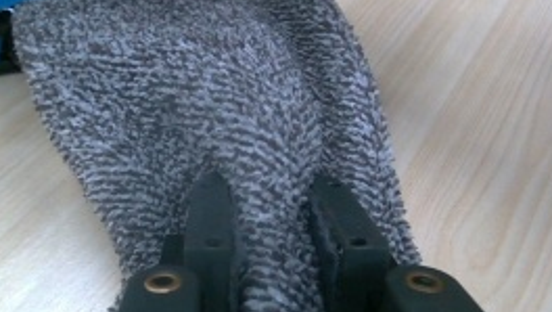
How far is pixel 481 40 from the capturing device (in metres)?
0.223

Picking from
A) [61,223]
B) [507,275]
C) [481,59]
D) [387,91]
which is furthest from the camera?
[481,59]

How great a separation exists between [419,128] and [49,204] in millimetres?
138

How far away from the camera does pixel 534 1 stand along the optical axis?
249mm

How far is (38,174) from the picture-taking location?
138mm

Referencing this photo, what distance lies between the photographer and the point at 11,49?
149 millimetres

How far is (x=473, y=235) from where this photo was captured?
16.4cm

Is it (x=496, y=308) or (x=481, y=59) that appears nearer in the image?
(x=496, y=308)

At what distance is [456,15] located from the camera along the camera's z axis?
9.04 inches

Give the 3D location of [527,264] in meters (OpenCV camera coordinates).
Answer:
(0.085, 0.037, 0.162)

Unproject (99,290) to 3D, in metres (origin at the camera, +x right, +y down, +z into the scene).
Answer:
(-0.051, 0.039, 0.124)

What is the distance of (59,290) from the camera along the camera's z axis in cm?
12.1

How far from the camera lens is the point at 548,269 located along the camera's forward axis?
0.536ft

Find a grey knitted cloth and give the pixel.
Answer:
(218, 88)

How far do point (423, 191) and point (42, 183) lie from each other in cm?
13.1

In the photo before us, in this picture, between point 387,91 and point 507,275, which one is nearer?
point 507,275

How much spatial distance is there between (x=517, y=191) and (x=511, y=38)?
0.086 m

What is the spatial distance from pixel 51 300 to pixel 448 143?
151 millimetres
